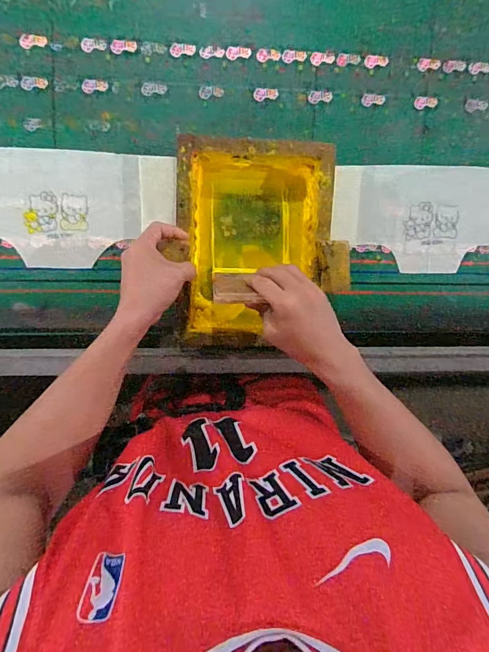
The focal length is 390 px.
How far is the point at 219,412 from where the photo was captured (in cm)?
51.9

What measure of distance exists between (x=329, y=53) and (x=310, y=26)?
0.045 metres

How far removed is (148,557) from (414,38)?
2.250 feet

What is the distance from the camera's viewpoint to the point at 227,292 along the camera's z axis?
0.461 m

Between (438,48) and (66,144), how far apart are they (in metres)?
0.531

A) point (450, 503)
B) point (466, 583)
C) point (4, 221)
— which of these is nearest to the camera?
point (466, 583)

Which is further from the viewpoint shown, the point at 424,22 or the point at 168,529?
the point at 424,22

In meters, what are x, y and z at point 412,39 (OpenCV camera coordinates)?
(0.233, -0.396, 0.543)

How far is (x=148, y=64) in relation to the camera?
520 mm

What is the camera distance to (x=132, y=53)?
51.7 centimetres

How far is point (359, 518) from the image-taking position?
293 millimetres

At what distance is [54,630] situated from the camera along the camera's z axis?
0.207m

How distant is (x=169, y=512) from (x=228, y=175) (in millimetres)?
434

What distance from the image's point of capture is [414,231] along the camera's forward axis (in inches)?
22.74

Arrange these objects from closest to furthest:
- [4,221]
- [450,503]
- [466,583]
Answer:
[466,583]
[450,503]
[4,221]

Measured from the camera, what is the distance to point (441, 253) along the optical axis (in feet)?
1.909

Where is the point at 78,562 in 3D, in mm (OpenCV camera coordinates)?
(-104, 148, 246)

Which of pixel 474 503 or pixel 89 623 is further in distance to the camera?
pixel 474 503

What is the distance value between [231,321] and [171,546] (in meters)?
0.332

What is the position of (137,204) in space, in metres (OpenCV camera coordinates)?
(-0.148, -0.168, 0.542)

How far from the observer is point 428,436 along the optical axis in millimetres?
457

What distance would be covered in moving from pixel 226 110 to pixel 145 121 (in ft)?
0.368

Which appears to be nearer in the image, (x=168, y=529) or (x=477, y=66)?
(x=168, y=529)
